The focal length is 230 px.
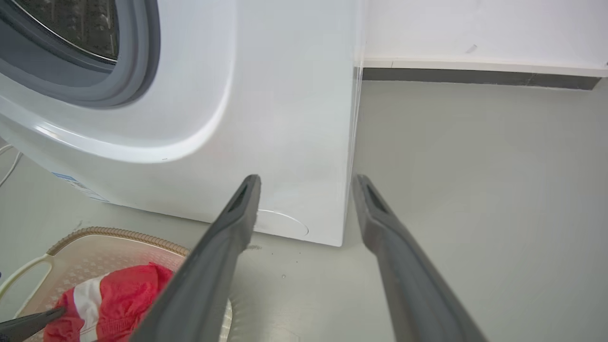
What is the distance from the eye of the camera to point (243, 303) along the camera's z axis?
41.1cm

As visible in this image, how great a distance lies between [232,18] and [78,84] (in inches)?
10.22

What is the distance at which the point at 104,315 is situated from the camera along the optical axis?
1.001ft

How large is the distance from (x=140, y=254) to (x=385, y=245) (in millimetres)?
453

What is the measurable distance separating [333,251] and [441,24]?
64.8 centimetres

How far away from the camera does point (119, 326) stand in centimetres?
30.5

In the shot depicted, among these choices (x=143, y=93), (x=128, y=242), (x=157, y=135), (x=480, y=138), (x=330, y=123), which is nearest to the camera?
(x=330, y=123)

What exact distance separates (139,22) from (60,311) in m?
0.396

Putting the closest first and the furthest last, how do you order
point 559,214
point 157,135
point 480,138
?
1. point 157,135
2. point 559,214
3. point 480,138

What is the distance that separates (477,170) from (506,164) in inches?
2.74

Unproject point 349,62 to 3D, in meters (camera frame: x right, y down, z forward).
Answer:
(0.031, -0.068, 0.151)

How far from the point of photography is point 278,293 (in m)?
0.416

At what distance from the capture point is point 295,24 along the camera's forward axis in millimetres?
137

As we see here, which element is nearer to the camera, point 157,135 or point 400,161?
point 157,135

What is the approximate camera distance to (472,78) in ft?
2.244

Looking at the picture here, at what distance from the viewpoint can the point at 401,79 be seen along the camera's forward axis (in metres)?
0.753

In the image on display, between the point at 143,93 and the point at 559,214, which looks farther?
the point at 559,214

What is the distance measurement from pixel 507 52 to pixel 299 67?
76.5 centimetres

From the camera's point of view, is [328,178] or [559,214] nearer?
[328,178]

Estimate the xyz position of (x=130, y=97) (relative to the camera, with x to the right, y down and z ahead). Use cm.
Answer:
(-18.6, -7.7, 25.1)

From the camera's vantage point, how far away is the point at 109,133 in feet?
1.059

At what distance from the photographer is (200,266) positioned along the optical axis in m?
0.066

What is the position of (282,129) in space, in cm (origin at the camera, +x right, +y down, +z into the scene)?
(-1.7, -3.4, 21.0)
